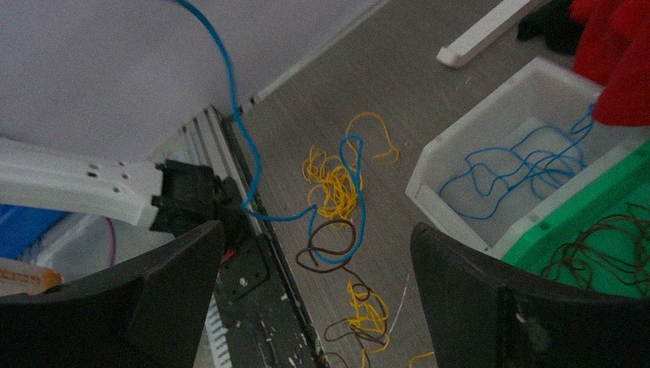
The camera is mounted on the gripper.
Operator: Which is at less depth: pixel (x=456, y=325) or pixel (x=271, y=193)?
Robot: Pixel (x=456, y=325).
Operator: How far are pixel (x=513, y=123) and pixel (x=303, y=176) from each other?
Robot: 27.7 cm.
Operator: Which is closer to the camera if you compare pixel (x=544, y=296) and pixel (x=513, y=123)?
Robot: Pixel (x=544, y=296).
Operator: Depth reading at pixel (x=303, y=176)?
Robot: 49.2 cm.
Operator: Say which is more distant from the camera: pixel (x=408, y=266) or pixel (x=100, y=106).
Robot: Pixel (x=100, y=106).
